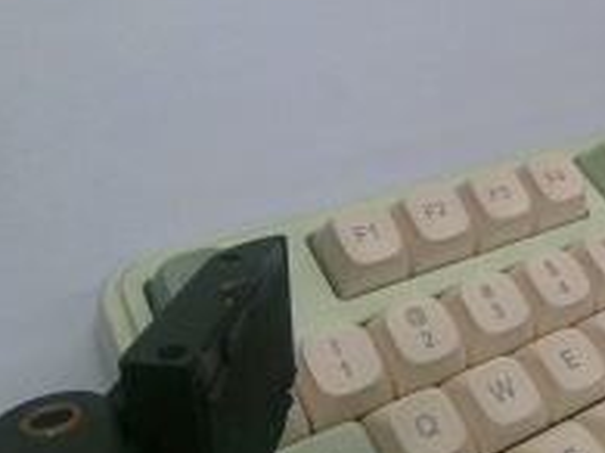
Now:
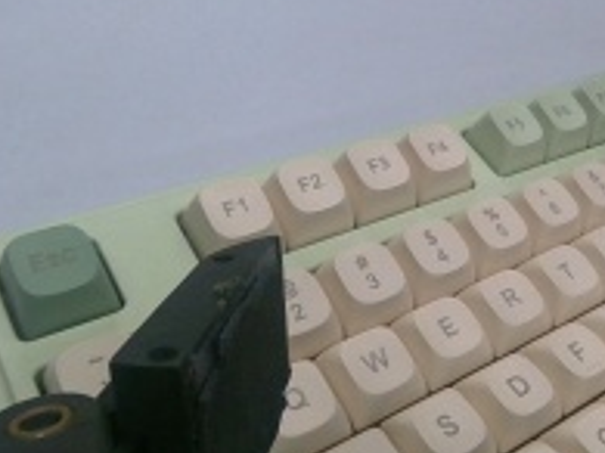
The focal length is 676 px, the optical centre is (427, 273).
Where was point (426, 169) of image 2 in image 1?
[545, 198]
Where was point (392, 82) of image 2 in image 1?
[494, 102]
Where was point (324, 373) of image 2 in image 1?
[453, 401]
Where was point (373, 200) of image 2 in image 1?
[494, 227]
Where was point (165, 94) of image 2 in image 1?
[280, 112]
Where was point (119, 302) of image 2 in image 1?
hidden
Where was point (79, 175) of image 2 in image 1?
[203, 190]
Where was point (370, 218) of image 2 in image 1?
[489, 246]
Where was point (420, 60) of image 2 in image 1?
[521, 80]
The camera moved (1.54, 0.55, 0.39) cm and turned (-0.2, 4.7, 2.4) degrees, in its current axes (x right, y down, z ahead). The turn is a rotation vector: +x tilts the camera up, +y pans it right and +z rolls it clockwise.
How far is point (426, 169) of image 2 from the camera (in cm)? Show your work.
In image 1: (545, 198)
Lens distortion: small
With the camera's turn undone = (545, 198) rotated by (0.2, -4.7, -2.4) degrees = (485, 193)
Shift in x = 485 - 426 = 59 px
Pixels from centre = 485 - 427 = 58 px
Depth = (focal length * move right - pixels from centre * move ahead) / shift = (676 * 1.54 - 58 * 0.39) / 59 = (1041.04 - 22.62) / 59 = 1018.42 / 59 = 17.3 cm
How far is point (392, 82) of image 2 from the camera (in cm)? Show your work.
In image 1: (494, 102)
Lens distortion: small
With the camera's turn undone = (494, 102) rotated by (0.2, -4.7, -2.4) degrees = (431, 99)
Shift in x = 431 - 392 = 39 px
Pixels from centre = 431 - 427 = 4 px
Depth = (focal length * move right - pixels from centre * move ahead) / shift = (676 * 1.54 - 4 * 0.39) / 39 = (1041.04 - 1.56) / 39 = 1039.48 / 39 = 26.7 cm
